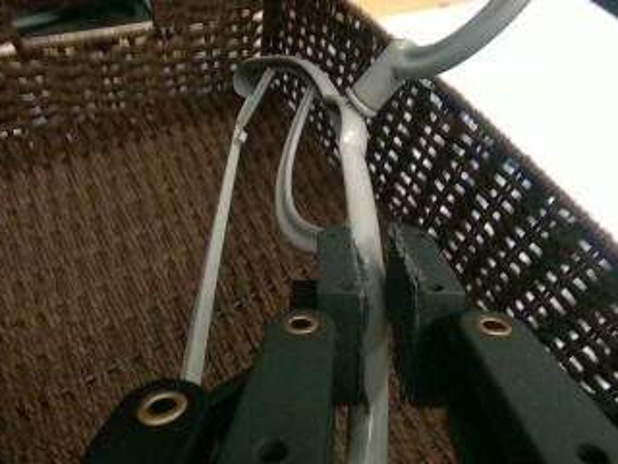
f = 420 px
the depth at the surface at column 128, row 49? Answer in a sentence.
The depth of the surface at column 128, row 49 is 293 mm.
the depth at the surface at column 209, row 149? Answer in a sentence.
The depth of the surface at column 209, row 149 is 316 mm.
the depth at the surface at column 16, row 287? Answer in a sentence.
The depth of the surface at column 16, row 287 is 242 mm.
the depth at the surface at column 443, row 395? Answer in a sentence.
The depth of the surface at column 443, row 395 is 79 mm.
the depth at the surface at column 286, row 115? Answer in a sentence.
The depth of the surface at column 286, row 115 is 342 mm.
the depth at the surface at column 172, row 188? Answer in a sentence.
The depth of the surface at column 172, row 188 is 291 mm.
